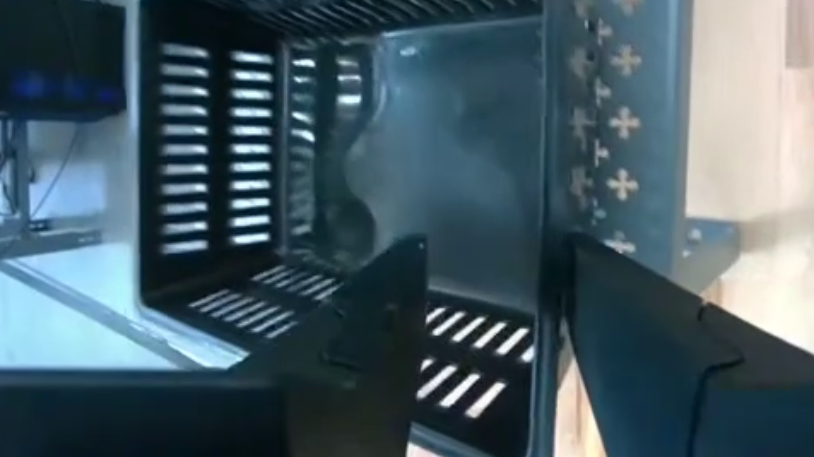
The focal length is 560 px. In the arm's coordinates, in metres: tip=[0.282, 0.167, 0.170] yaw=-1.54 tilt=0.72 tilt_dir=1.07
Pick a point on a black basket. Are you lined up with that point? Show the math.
Black basket: pixel (348, 84)
Going straight down, the gripper lands at: (707, 194)
Gap right in the image ≈ -0.110 m
Gap up in the image ≈ 0.047 m
Image right, in the arm's axes = (cos(yaw), sin(yaw)) = (cos(-1.54), sin(-1.54)) = (0.031, -1.000)
Image up, in the arm's axes = (-sin(yaw), cos(yaw)) = (1.000, 0.031)
Move = gap right × image right + gap up × image up = -0.110 × (0.031, -1.000) + 0.047 × (1.000, 0.031) = (0.044, 0.111) m
Goal = tip + move = (0.282, 0.167) + (0.044, 0.111) = (0.326, 0.278) m
Length of the move = √(0.044² + 0.111²) = 0.119 m
Lined up (within 0.02 m)? 0.119 ≥ 0.02, so no
